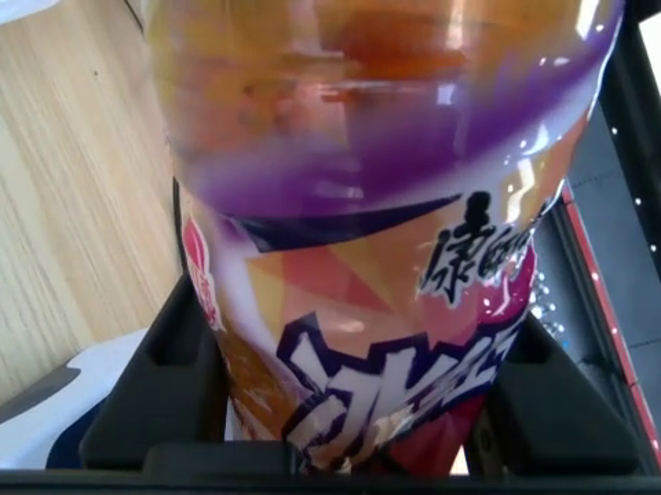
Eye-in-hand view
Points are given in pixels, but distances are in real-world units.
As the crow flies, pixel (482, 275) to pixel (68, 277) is 18.0cm.
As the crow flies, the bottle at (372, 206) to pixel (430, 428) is 4.4cm.
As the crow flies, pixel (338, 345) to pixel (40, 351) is 14.4cm.
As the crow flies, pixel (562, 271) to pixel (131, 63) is 189.1cm.
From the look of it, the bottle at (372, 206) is 5.7cm from the camera.
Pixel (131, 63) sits 32.5cm from the camera.
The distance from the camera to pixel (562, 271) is 186.0cm.
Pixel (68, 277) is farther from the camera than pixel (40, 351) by 2.7cm.
